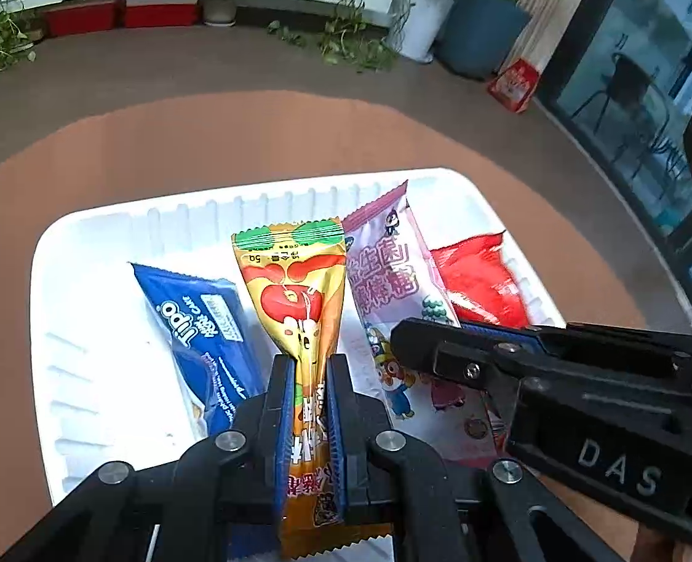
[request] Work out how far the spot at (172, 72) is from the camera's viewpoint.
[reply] 115.0cm
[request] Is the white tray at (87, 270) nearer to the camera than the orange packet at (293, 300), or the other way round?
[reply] The orange packet
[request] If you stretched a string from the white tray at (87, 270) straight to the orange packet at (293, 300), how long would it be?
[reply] 13.2cm
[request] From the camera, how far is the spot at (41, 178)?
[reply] 22.6cm
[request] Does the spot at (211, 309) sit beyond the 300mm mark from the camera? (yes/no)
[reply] No
